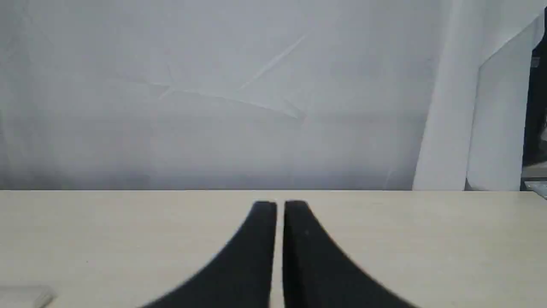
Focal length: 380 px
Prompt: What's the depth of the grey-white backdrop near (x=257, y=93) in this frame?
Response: 69.9 cm

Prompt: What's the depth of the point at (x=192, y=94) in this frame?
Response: 69.8 cm

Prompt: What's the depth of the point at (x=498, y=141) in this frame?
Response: 67.9 cm

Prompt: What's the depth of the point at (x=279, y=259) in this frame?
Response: 11.4 cm

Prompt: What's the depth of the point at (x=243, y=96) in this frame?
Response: 70.0 cm

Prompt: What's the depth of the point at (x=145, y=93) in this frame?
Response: 69.5 cm

